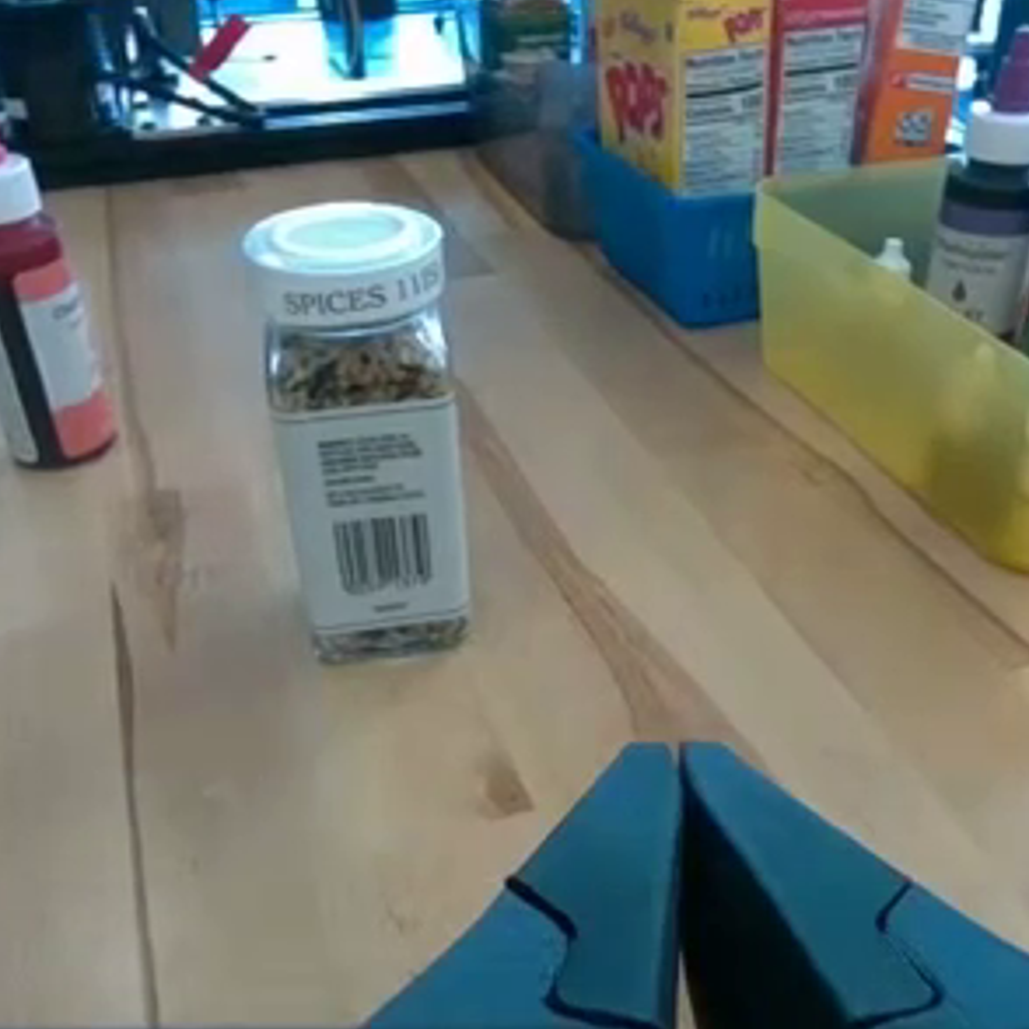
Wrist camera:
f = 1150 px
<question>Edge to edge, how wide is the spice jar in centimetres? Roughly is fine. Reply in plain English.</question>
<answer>About 4 cm, judging by the image.</answer>
